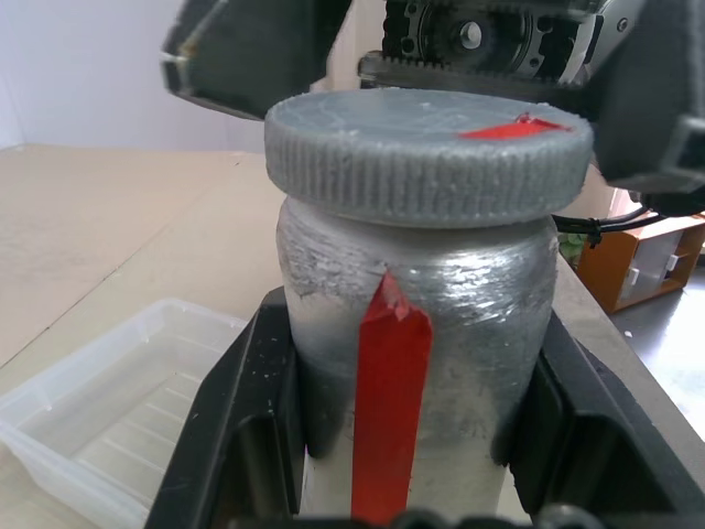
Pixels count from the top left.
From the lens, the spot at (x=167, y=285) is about 37 cm away.
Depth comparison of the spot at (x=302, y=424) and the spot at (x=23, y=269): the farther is the spot at (x=23, y=269).
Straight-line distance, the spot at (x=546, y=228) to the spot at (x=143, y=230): 48 cm.
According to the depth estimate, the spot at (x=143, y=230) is 47 cm from the camera.
